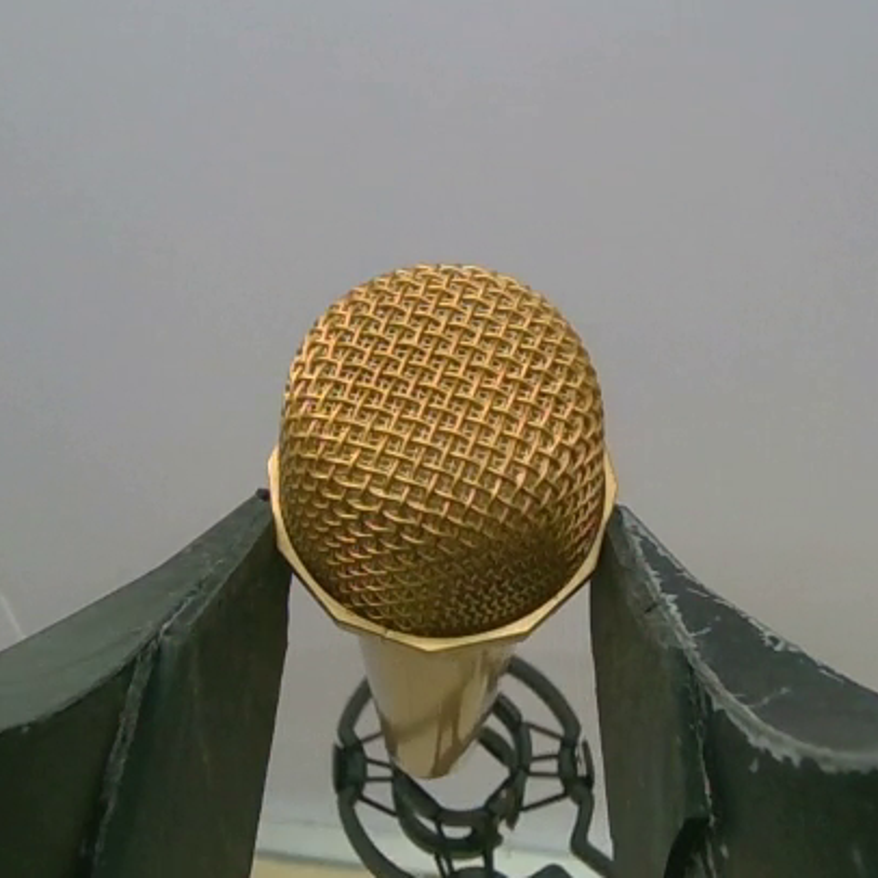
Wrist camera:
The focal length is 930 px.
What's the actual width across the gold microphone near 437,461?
4.5 cm.
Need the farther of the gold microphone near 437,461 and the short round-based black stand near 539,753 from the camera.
The short round-based black stand.
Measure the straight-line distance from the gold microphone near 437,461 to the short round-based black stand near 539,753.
27.6 cm.
